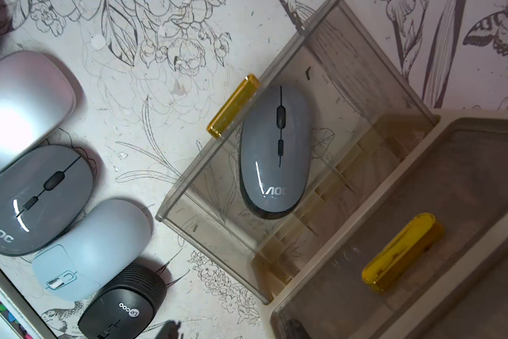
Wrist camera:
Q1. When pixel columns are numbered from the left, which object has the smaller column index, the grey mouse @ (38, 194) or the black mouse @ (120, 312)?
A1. the grey mouse

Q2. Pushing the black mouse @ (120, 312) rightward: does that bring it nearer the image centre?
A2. yes

